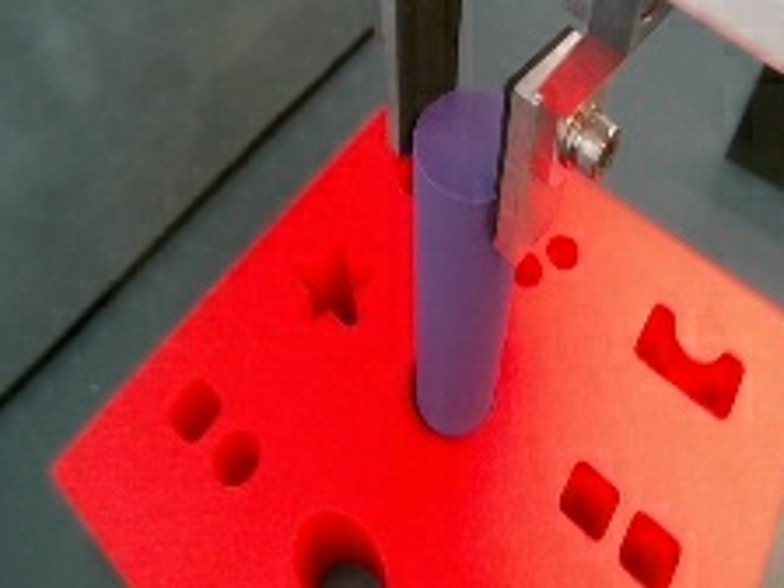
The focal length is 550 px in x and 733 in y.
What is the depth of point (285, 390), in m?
0.224
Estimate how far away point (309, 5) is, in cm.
37.4
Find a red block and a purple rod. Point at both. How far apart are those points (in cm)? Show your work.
Red block: pixel (600, 547), depth ≈ 19.6 cm
Purple rod: pixel (463, 285), depth ≈ 16.2 cm
Difference across the image ≈ 8.7 cm
Depth difference = 19.6 − 16.2 = 3.4 cm
Total distance = √(difference across the image² + depth difference²) = √(8.7² + 3.4²) = 9.3 cm
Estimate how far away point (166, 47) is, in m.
0.318
